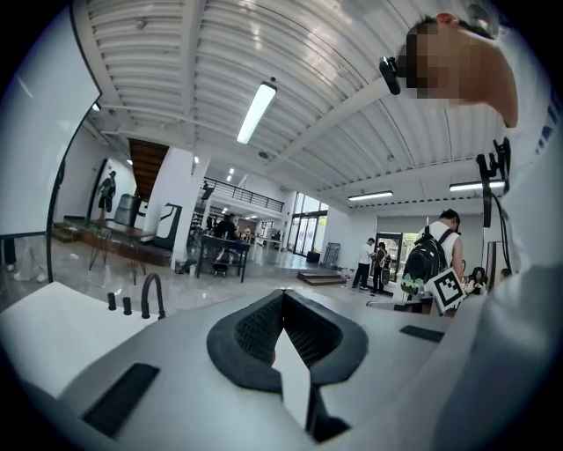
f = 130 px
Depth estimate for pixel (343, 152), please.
231.0 cm, roughly.
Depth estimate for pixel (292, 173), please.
363.9 cm, roughly.
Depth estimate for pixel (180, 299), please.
146.8 cm, roughly.
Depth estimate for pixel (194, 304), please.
150.3 cm, roughly.
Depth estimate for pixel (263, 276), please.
355.6 cm, roughly.
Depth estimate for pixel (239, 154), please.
305.9 cm, roughly.
